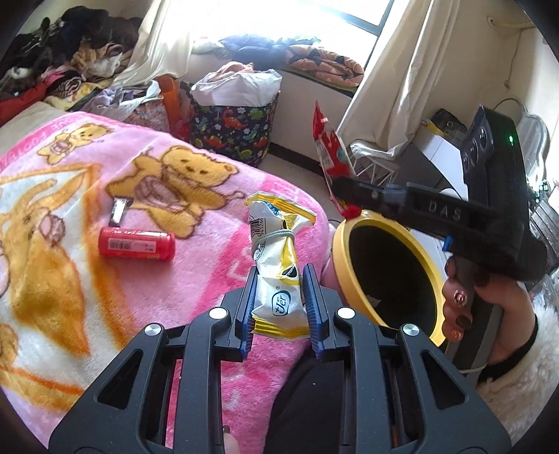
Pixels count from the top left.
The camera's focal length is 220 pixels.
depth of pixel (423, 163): 122.5 cm.
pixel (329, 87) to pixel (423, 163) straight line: 83.6 cm.
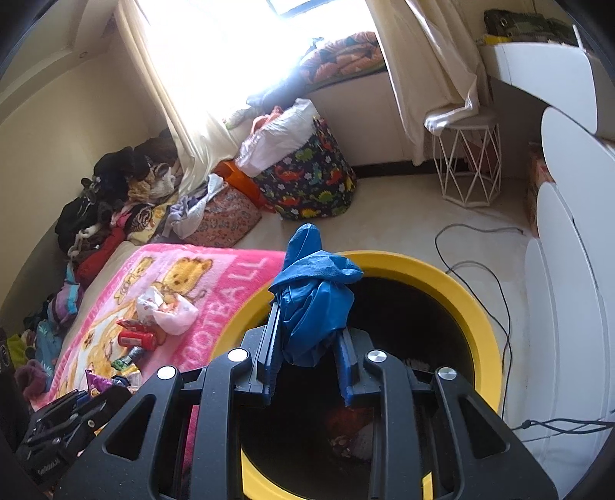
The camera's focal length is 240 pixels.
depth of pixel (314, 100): 119.3 cm.
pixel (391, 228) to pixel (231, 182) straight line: 113.1 cm.
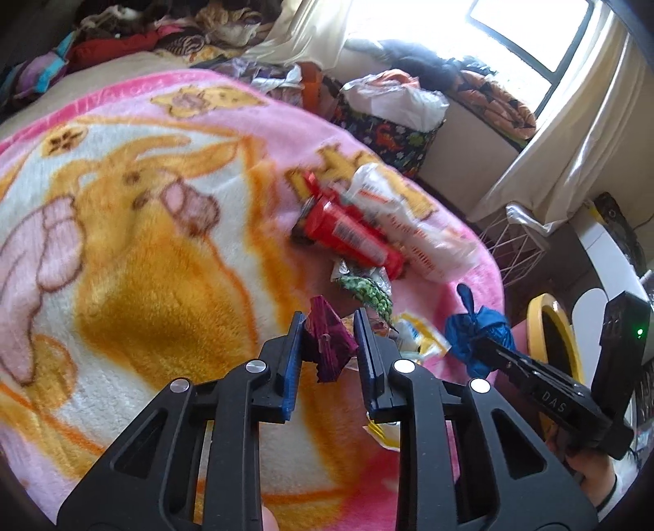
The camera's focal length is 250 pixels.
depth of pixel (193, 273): 15.4 cm.
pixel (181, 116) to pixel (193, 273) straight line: 31.6 cm.
